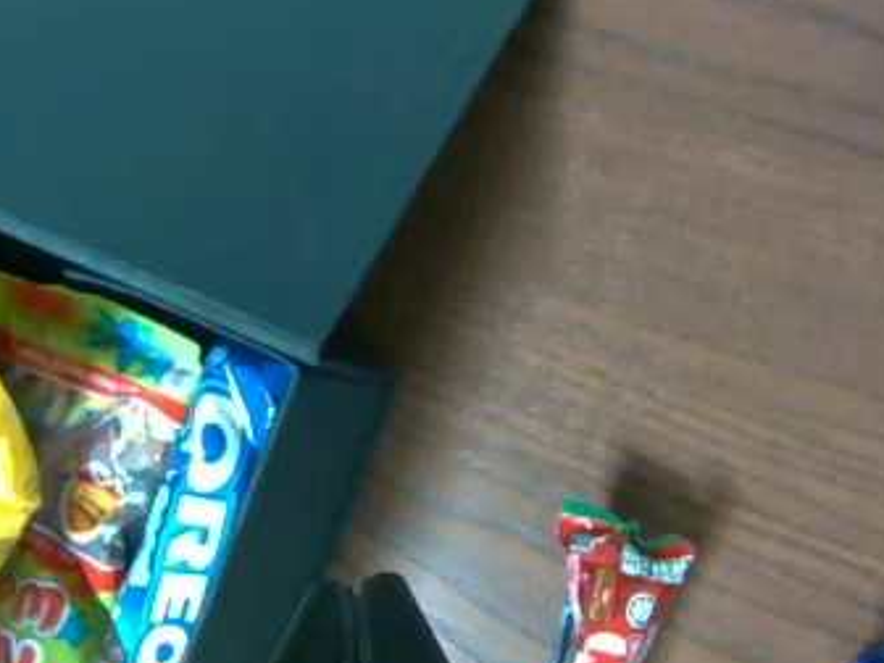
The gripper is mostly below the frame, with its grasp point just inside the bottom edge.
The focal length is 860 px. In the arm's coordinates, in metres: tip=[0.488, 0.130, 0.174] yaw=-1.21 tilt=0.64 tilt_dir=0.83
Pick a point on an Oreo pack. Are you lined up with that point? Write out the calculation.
Oreo pack: pixel (243, 382)
Spot straight below the gripper: (534, 515)
Gap right in the picture ≈ -0.082 m
Gap up in the picture ≈ 0.040 m
Picture right, in the arm's axes = (cos(yaw), sin(yaw)) = (cos(-1.21), sin(-1.21)) = (0.353, -0.936)
Picture up, in the arm's axes = (-sin(yaw), cos(yaw)) = (0.936, 0.353)
Move = gap right · picture right + gap up · picture up = -0.082 · (0.353, -0.936) + 0.040 · (0.936, 0.353) = (0.008, 0.091) m
New position = tip + move = (0.488, 0.130) + (0.008, 0.091) = (0.496, 0.221) m
Distance to move = √(0.008² + 0.091²) = 0.091 m
Lined up (within 0.02 m)? 0.091 ≥ 0.02, so no
